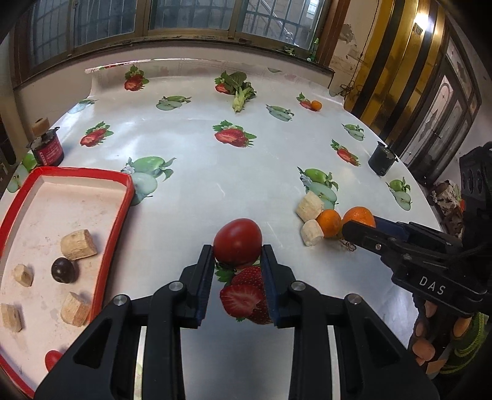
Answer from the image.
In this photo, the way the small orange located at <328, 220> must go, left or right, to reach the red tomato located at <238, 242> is left.
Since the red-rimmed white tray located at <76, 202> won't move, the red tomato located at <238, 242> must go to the left in the image to meet it.
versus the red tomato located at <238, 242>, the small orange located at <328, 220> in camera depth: farther
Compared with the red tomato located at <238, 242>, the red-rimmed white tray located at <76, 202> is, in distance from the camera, farther.
